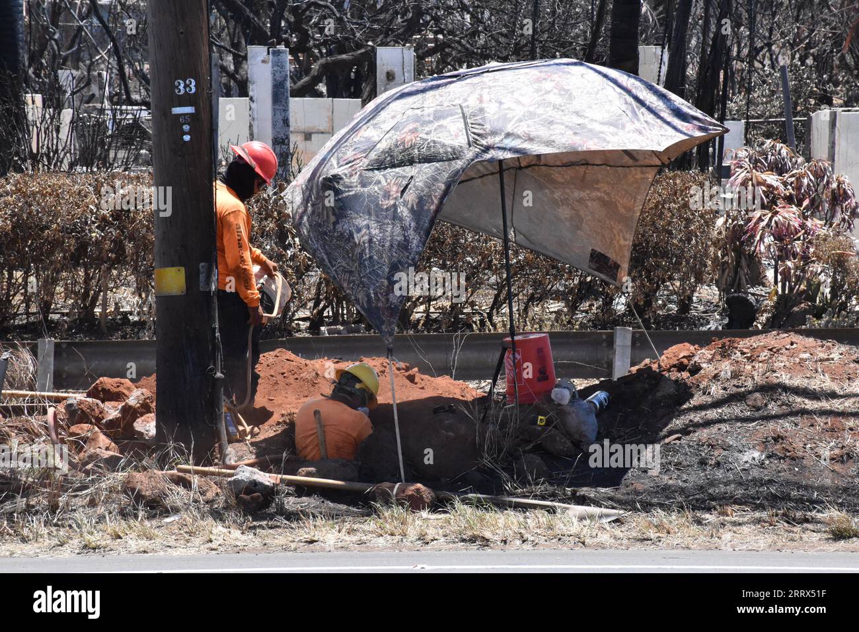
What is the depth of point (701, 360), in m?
16.812
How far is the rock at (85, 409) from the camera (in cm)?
1533.6
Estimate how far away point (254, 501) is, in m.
12.305
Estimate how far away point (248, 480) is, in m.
12.320
